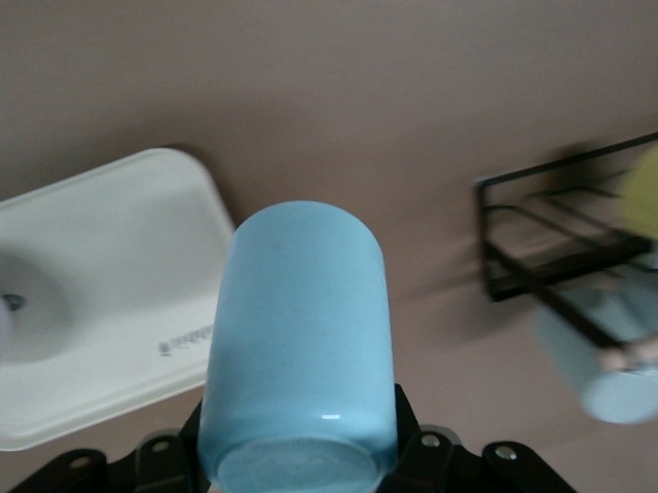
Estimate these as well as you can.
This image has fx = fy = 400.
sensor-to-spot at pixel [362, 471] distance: 0.113 meters.
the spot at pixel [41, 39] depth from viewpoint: 0.266 meters.
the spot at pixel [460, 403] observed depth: 0.487 meters.
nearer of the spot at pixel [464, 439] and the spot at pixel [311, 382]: The spot at pixel [311, 382].
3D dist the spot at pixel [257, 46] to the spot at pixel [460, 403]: 0.444 meters.
